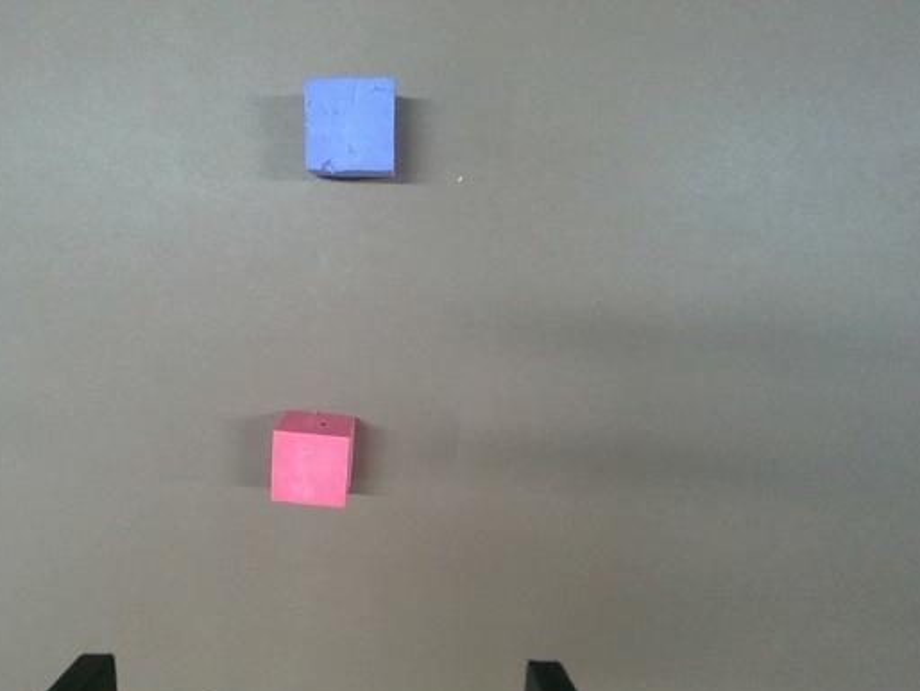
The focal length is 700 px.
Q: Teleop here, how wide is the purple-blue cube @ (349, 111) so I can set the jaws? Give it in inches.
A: 2.3 in.
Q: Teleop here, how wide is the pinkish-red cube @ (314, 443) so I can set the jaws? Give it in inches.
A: 2.4 in.
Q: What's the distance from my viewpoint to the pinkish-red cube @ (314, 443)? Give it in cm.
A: 53.6 cm.
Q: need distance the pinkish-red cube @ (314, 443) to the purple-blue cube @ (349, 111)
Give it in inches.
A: 9.3 in.
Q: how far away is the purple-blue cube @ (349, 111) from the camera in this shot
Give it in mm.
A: 468 mm.
